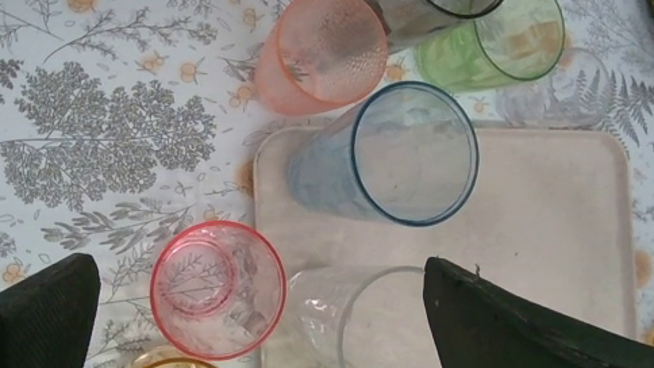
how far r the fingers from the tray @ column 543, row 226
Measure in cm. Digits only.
43.7

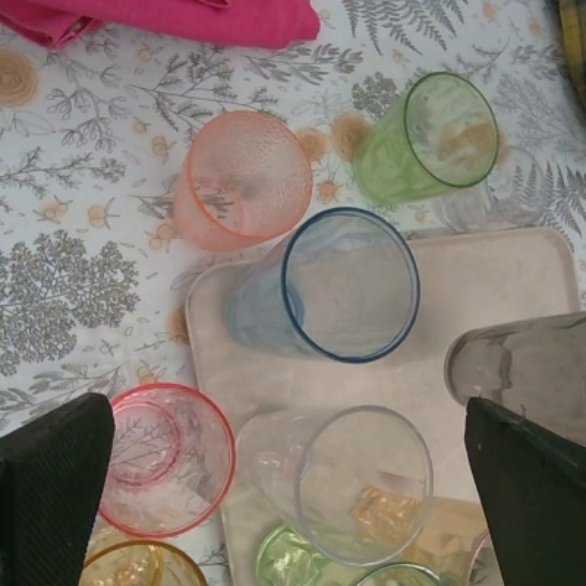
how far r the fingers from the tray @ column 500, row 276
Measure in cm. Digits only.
42.9

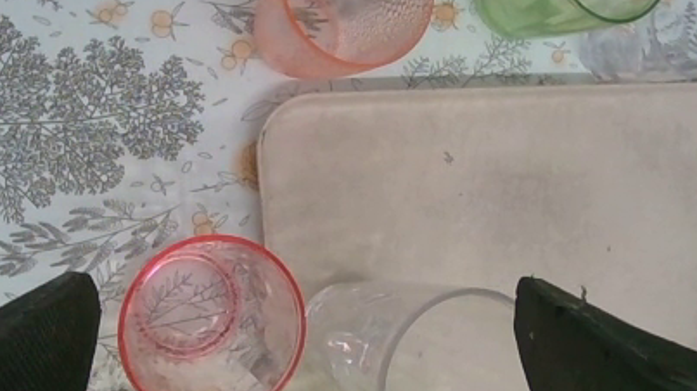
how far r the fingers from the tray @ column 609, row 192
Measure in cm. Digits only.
39.0

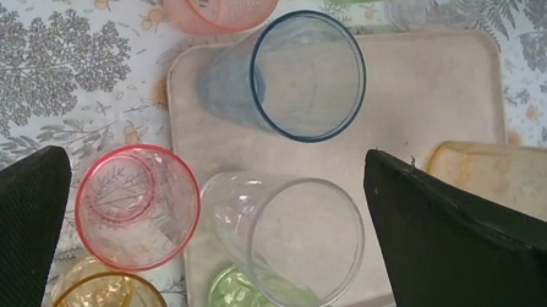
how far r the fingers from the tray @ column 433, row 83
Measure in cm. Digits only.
43.2

